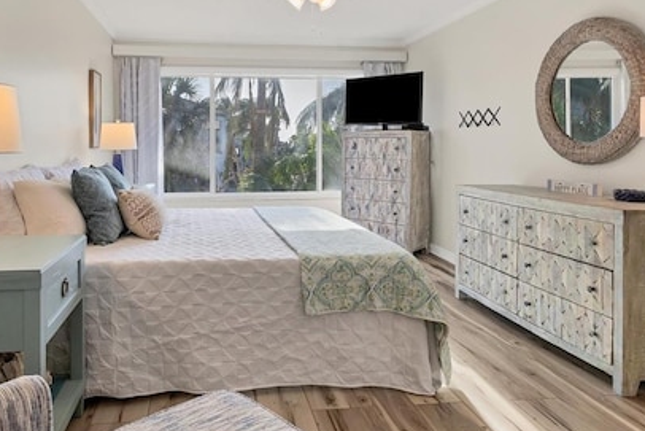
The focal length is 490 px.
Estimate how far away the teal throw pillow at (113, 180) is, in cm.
331.0
